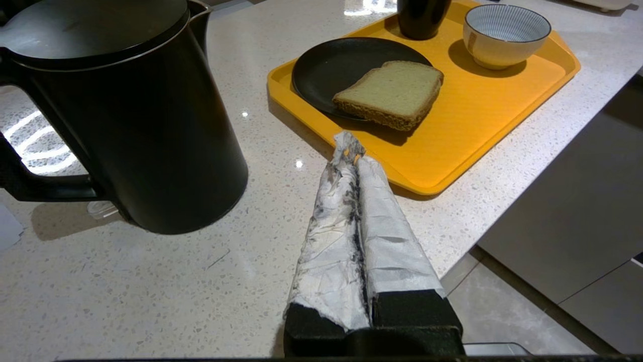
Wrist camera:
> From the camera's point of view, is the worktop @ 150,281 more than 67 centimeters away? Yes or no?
no
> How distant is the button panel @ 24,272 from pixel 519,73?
button panel not found
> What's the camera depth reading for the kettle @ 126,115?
22.1 centimeters
